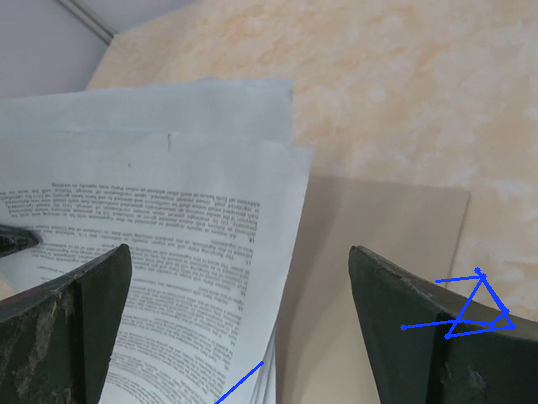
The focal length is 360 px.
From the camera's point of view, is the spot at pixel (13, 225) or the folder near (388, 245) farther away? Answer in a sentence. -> Looking at the folder near (388, 245) and the spot at pixel (13, 225), the one further back is the folder near (388, 245).
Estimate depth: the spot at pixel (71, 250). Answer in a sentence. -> The z-distance from the camera to the spot at pixel (71, 250) is 9.7 in.
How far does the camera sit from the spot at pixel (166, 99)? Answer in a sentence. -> The estimated depth of the spot at pixel (166, 99) from the camera is 7.7 in.
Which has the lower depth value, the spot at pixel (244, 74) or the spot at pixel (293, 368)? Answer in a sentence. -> Looking at the spot at pixel (244, 74) and the spot at pixel (293, 368), the camera sits closer to the spot at pixel (293, 368).
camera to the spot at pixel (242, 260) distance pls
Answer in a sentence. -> Measured from the camera, the spot at pixel (242, 260) is 9.6 in away.
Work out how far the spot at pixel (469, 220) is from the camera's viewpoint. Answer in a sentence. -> The camera is separated from the spot at pixel (469, 220) by 10.1 in.
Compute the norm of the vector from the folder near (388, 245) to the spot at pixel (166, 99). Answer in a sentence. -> In the real scene, the folder near (388, 245) and the spot at pixel (166, 99) are separated by 7.5 in, point to point.
